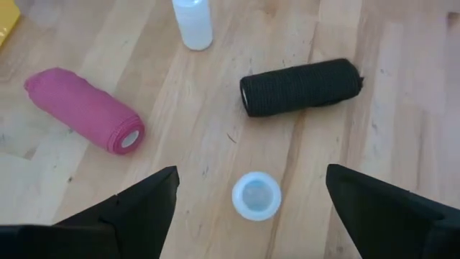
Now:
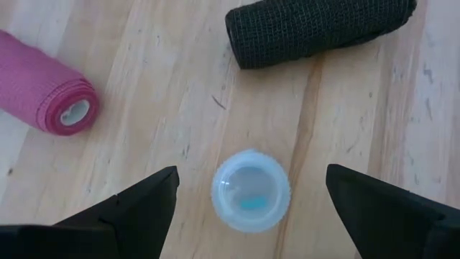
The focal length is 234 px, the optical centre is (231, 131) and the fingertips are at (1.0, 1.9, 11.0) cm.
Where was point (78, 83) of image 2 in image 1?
[136, 118]
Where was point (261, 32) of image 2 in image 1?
[265, 92]
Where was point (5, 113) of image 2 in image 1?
[78, 135]
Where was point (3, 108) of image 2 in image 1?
[78, 131]
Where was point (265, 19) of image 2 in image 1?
[267, 85]
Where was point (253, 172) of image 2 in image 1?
[257, 185]
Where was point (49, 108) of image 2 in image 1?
[118, 135]
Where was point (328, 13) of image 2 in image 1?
[308, 85]
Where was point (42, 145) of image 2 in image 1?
[97, 161]
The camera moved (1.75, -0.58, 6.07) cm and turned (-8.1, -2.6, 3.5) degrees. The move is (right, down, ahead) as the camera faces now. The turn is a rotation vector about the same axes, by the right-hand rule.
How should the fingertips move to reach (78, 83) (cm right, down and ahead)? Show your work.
In image 1: (136, 118)
Lens distortion: small
Without the rotation = (136, 118) rotated by (8.1, 2.6, -3.5) degrees = (145, 90)
Disparity in x = 145 - 78 = 67 px
Pixels from centre = 145 - 231 = -86 px
Depth = (focal length * move right - pixels from centre * move ahead) / disparity = (234 * 1.75 - (-86) * 6.07) / 67 = (409.5 - (-522.02)) / 67 = 931.52 / 67 = 13.9 cm
Right of the camera = (x - centre x) * depth / focal length = (78 - 231) * 13.9 / 234 = -9.1 cm
Down from the camera = (y - centre y) * depth / focal length = (83 - 131) * 13.9 / 234 = -2.9 cm
Offset = (right, down, depth) - fingertips = (-9.1, -2.9, 13.9) - (1.0, 1.9, 11.0) = (-10.1, -4.8, 2.9) cm
If I closed now, would that point be between the fingertips? no
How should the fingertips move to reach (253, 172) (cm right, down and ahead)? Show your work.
In image 1: (257, 185)
Lens distortion: small
Without the rotation = (257, 185) rotated by (8.1, 2.6, -3.5) degrees = (269, 149)
Disparity in y = 149 - 172 = -23 px
Pixels from centre = 149 - 131 = 18 px
Depth = (focal length * move down - pixels from centre * move ahead) / disparity = (234 * (-0.58) - 18 * 6.07) / (-23) = (-135.72 - 109.26) / (-23) = -244.98 / (-23) = 10.7 cm
Right of the camera = (x - centre x) * depth / focal length = (253 - 231) * 10.7 / 234 = 1.0 cm
Down from the camera = (y - centre y) * depth / focal length = (172 - 131) * 10.7 / 234 = 1.9 cm
Offset = (right, down, depth) - fingertips = (1.0, 1.9, 10.7) - (1.0, 1.9, 11.0) = (0.0, 0.0, -0.3) cm
If I closed now, would that point be between the fingertips? yes
